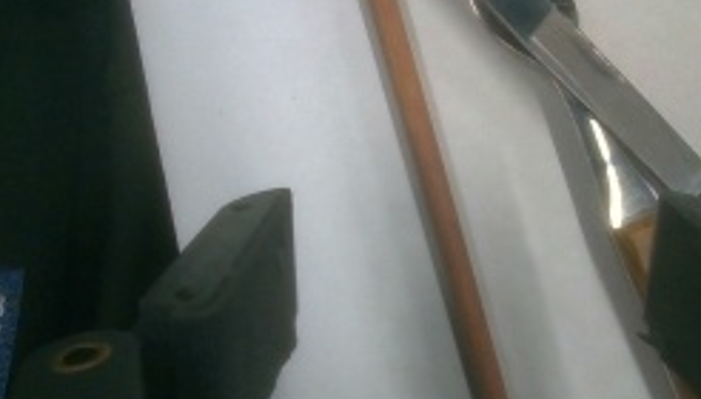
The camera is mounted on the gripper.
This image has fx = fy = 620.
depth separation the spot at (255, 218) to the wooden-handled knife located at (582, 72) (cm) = 4
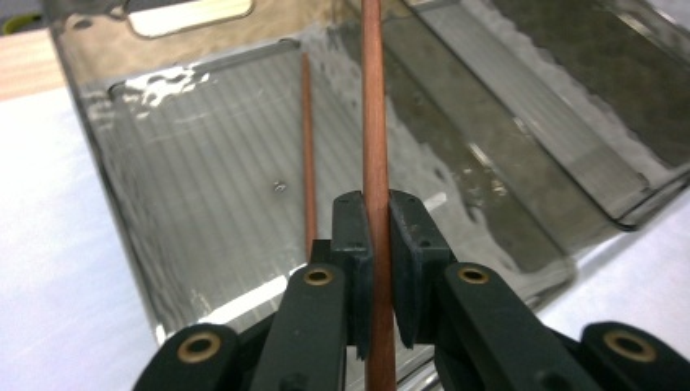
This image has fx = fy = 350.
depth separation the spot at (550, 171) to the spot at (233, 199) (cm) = 4
